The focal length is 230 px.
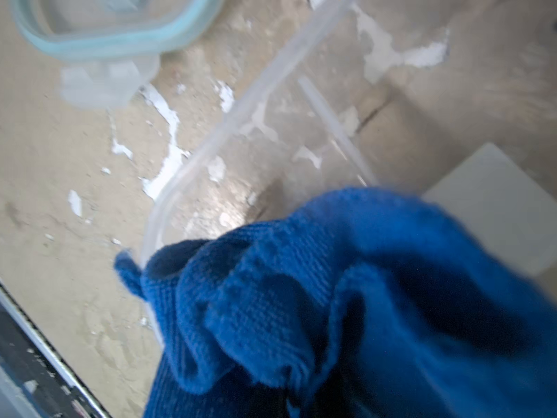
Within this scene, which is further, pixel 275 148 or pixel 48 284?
pixel 48 284

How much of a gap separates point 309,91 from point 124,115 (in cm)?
11.6

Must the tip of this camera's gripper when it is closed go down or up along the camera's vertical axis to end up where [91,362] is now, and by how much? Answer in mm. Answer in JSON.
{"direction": "down", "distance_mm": 67}

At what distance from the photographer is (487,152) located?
9.2 centimetres

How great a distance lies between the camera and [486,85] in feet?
0.292

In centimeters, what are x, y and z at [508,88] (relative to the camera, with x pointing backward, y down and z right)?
(-8.7, -4.4, 9.1)

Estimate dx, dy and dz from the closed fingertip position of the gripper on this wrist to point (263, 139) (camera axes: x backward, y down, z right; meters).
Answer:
(-0.028, -0.084, -0.014)

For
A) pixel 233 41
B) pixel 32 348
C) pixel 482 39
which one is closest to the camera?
pixel 482 39

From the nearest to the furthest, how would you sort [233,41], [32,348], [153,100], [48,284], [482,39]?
[482,39], [233,41], [153,100], [48,284], [32,348]

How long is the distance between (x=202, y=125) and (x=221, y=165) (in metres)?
0.023

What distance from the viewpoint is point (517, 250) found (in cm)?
9.4

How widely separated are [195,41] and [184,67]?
14mm

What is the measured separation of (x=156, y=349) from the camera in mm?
175

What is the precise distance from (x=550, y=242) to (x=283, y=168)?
0.118 m

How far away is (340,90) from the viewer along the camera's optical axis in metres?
0.107

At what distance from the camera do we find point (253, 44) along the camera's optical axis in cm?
11.7

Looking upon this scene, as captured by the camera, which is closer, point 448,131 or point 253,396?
point 253,396

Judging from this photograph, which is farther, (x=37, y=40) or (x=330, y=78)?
(x=37, y=40)

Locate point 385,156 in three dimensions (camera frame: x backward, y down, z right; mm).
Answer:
(-105, -23, 50)

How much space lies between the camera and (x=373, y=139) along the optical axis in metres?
0.106

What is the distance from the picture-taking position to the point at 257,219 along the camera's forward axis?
0.432 ft

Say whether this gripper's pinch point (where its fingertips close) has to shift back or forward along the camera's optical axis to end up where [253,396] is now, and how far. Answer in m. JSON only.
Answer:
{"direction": "back", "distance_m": 0.031}

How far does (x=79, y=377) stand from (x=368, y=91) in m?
0.301

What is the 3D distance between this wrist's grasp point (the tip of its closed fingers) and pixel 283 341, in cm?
3.3

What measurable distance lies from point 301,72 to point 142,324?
18.8 cm

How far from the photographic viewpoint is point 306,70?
111 millimetres

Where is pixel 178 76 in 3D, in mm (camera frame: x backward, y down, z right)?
(-134, -69, -55)
